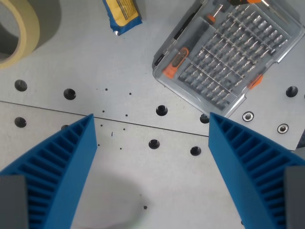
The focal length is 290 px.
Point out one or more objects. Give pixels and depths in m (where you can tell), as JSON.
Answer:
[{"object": "clear plastic bit case", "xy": [228, 52]}, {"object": "blue bag", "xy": [122, 16], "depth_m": 0.359}, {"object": "pale grey table", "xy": [128, 62], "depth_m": 0.412}]

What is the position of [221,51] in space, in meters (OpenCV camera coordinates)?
(0.090, -0.089, 0.389)

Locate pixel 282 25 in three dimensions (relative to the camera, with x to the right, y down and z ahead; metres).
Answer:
(0.167, -0.118, 0.376)

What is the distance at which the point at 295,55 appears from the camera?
41.0 cm

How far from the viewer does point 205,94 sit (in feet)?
1.36

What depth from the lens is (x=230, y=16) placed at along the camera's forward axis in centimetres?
37.1

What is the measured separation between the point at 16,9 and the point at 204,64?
24.2 cm

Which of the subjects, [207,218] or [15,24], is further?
[207,218]

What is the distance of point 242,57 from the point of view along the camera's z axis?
39.3 centimetres

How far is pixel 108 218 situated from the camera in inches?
20.88

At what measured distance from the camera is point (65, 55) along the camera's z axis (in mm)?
406

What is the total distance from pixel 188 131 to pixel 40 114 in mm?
232

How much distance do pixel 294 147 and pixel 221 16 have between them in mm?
250

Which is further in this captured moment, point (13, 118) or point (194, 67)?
point (13, 118)

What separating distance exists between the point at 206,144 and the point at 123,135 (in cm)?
13.7

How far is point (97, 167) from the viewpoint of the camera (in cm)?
48.4

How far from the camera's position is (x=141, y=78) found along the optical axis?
42.2 centimetres
